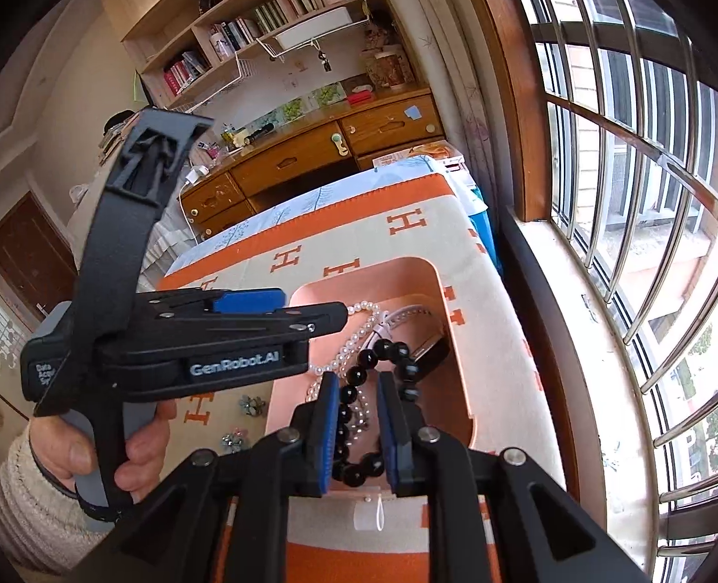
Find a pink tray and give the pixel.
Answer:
(457, 396)

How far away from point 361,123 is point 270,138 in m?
0.440

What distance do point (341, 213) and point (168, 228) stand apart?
119.2cm

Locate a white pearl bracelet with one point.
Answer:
(360, 325)

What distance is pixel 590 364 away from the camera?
43.0cm

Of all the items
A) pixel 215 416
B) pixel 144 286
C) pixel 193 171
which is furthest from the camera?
pixel 144 286

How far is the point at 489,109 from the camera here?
0.708 m

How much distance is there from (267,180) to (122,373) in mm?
1143

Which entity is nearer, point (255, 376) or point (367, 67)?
point (255, 376)

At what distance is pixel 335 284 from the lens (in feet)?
0.834

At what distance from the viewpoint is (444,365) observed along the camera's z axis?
0.637 feet

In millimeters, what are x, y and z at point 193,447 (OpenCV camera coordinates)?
(-173, 161, 227)

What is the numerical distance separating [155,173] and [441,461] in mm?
125

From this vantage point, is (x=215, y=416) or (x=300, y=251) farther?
(x=300, y=251)

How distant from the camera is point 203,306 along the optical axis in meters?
0.163

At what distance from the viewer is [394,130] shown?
2.869ft

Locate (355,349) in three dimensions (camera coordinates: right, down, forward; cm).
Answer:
(-0.3, 4.8, 23.5)

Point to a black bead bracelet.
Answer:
(393, 358)

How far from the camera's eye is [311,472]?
0.063 meters

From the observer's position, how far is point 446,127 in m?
0.829
